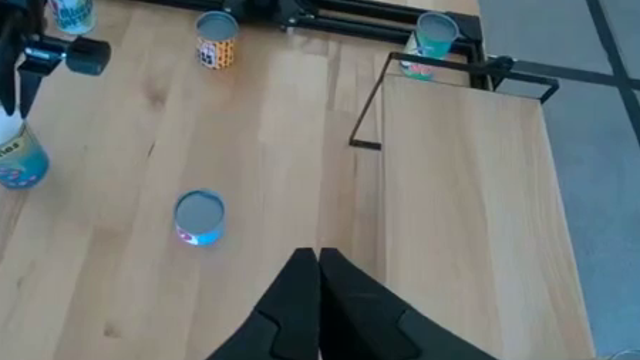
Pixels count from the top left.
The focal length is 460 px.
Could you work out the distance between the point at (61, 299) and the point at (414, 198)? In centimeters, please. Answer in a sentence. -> I'd say 41.5 cm.
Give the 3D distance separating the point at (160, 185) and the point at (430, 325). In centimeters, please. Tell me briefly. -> Best guess: 57.7 cm.
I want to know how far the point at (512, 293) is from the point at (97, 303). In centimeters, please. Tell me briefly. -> Somewhere around 44.7 cm.
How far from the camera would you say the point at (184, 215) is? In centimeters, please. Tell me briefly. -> Roughly 55.8 cm from the viewpoint.
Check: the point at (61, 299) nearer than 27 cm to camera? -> No
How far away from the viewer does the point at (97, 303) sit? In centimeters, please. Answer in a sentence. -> I'd say 50.5 cm.
